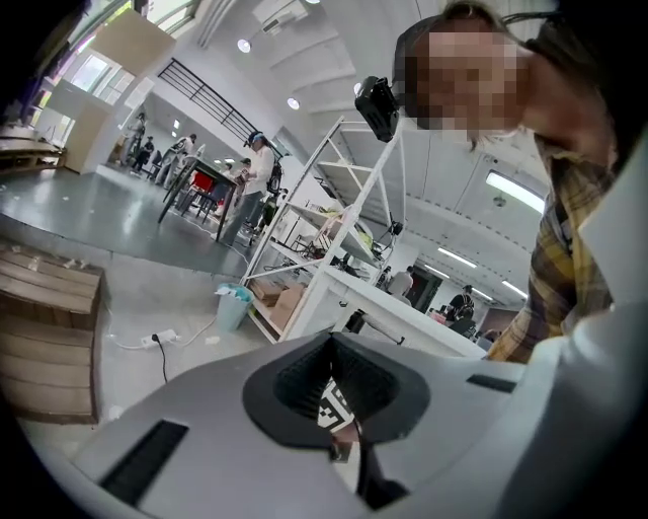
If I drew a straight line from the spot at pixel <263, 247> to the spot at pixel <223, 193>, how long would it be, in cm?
174.0 cm

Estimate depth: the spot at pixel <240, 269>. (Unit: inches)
51.2 in

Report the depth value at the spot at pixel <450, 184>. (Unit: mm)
2093 mm

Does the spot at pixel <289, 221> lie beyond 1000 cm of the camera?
no

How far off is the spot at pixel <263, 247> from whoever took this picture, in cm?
115.8 cm

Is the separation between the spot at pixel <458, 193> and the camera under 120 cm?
no

